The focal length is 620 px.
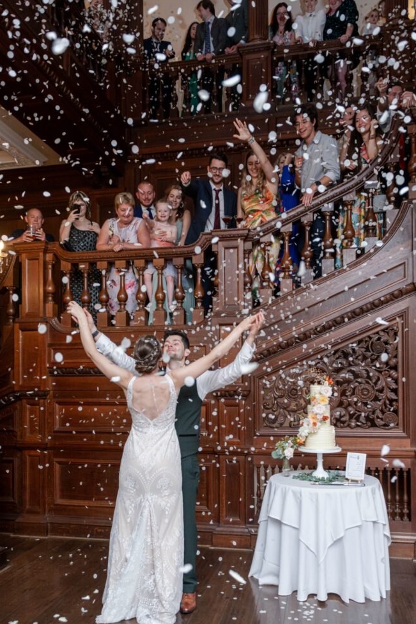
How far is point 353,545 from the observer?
3.82m

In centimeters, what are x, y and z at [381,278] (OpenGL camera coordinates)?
(136, 26, -487)

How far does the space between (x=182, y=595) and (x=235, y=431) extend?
5.11 ft

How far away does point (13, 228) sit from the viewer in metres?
8.40

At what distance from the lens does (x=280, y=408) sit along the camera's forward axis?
500cm

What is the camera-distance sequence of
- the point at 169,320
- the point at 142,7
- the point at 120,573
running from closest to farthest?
the point at 120,573 → the point at 169,320 → the point at 142,7

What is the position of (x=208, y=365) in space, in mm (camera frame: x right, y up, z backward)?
(0, -295, -3468)

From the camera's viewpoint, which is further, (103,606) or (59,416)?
(59,416)

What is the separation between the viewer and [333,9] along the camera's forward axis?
7580 millimetres

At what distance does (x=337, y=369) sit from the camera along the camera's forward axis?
500 centimetres

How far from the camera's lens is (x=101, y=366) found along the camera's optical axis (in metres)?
3.50

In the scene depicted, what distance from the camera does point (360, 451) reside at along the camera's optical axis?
481cm

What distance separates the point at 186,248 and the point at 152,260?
12.7 inches

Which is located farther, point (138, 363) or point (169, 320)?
point (169, 320)

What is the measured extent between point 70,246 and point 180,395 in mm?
2475

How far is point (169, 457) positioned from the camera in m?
3.48

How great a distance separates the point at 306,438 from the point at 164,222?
241 centimetres

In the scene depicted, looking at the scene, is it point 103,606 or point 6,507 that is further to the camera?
point 6,507

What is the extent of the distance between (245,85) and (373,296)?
3.61m

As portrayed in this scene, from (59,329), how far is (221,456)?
5.86 ft

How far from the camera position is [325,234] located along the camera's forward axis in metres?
4.96

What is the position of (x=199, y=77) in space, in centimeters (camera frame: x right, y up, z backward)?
(-10, 281, -747)

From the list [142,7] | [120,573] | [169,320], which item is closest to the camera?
[120,573]
